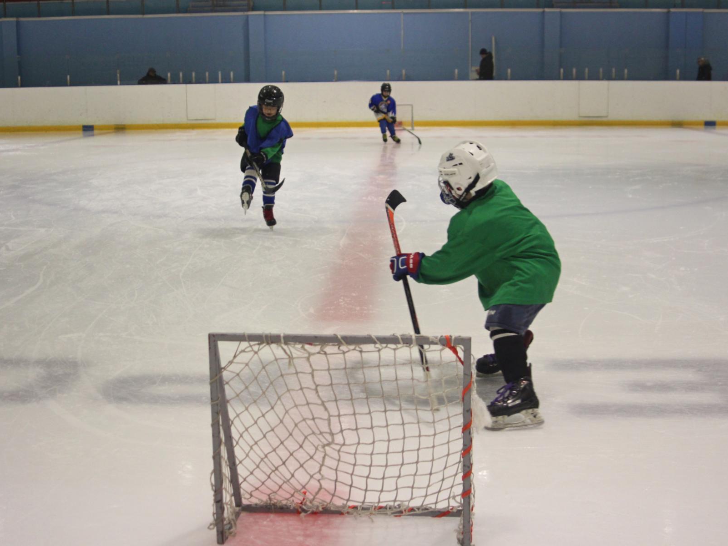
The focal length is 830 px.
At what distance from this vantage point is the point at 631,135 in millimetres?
12552

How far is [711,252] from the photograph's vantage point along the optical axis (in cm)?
480

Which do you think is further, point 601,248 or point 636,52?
point 636,52

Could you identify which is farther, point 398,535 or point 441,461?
point 441,461

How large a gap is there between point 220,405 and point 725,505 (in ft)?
4.08

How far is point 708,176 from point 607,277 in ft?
13.7

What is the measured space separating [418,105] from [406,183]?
7.60m

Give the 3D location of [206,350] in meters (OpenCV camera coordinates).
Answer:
(-0.63, 0.31, 3.35)

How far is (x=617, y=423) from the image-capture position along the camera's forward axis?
8.40ft

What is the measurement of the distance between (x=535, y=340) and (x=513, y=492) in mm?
1335

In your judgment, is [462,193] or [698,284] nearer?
[462,193]

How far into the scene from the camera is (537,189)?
7.27 metres

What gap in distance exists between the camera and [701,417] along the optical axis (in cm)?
258

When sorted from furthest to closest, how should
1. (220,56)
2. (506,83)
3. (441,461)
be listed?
(220,56) → (506,83) → (441,461)

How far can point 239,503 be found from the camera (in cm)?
205

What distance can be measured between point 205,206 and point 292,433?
4.41 meters

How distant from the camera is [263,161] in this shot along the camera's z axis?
5721 millimetres

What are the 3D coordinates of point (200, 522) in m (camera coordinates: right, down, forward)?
(-0.39, 0.60, 2.01)

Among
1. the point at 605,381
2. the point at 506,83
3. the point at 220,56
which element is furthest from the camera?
the point at 220,56

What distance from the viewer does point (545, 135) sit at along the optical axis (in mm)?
12727

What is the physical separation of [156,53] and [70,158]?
7.94 m

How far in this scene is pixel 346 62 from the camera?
17220 mm

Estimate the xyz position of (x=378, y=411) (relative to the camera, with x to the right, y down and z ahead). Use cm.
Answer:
(4, 40, 240)
